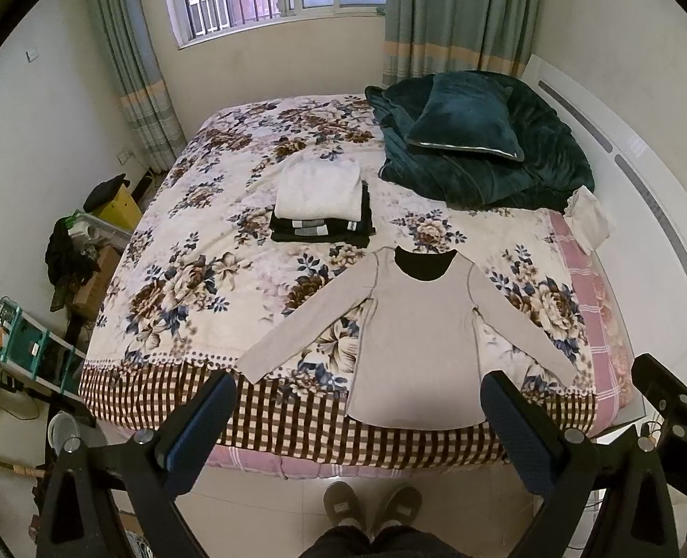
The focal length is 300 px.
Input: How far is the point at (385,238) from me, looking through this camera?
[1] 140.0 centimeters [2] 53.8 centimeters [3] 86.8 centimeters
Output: 3
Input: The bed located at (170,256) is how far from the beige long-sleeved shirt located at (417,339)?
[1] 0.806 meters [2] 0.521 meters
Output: 1
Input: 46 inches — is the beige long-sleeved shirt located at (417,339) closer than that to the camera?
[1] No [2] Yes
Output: 2
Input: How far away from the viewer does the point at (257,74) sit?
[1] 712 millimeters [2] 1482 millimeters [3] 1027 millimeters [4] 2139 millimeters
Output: 2
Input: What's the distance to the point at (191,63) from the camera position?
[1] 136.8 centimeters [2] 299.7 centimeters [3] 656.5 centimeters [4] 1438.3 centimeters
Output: 1
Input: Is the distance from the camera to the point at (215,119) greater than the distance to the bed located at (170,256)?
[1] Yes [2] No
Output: 1
